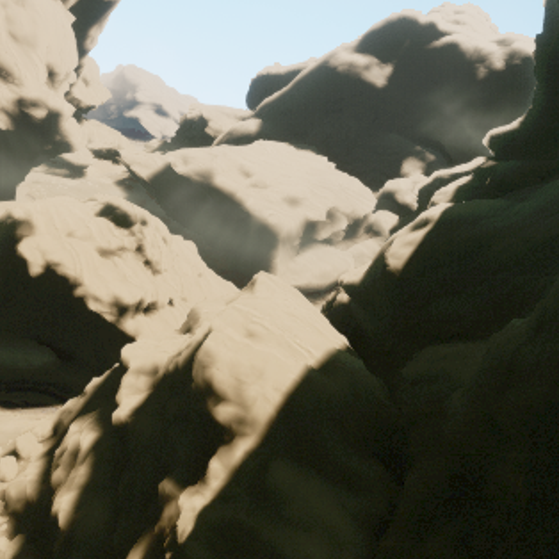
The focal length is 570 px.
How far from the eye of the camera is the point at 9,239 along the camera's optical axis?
36.8 metres

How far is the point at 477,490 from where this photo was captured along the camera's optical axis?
2003 cm

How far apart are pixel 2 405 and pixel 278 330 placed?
1958 centimetres

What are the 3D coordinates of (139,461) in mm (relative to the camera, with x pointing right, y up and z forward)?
(-6068, -7692, 24713)

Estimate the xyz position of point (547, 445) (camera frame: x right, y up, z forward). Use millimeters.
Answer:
(6716, -4127, 15332)

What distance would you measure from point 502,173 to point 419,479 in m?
26.1

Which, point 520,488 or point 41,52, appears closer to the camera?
point 520,488

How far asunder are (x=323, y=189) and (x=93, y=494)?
2314 inches

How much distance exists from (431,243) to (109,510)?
2296cm

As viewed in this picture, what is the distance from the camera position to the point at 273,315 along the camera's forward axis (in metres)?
28.0

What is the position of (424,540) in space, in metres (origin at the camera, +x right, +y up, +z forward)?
(4.76, -8.62, 20.24)

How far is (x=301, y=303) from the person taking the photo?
33437mm

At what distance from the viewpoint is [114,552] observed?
74.3 feet

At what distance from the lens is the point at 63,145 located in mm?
73064

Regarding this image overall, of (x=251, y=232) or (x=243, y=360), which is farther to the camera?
(x=251, y=232)

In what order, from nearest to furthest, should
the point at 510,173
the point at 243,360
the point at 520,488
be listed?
the point at 520,488, the point at 243,360, the point at 510,173

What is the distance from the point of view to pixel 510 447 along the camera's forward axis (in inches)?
728

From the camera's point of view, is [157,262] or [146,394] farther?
[157,262]

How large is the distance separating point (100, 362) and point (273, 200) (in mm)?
39256

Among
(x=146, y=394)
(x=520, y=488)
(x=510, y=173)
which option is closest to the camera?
(x=520, y=488)

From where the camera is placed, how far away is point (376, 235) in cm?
7927

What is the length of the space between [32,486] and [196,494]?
9887 millimetres

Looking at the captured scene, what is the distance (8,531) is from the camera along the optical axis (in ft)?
84.7
